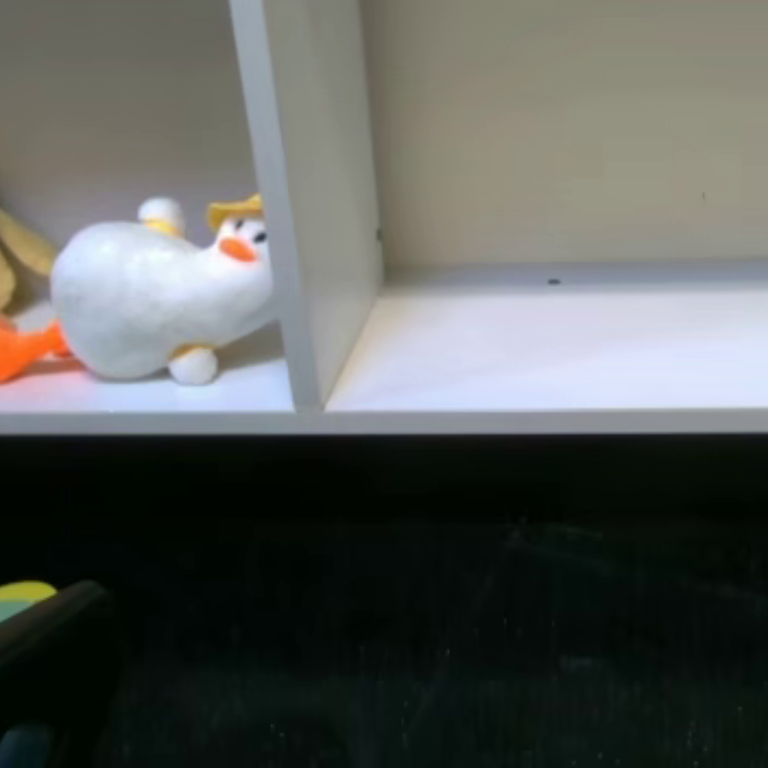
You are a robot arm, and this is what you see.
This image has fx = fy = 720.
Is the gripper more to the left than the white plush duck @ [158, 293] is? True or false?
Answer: False.
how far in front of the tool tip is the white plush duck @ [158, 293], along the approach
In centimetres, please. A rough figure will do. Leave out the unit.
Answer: 24
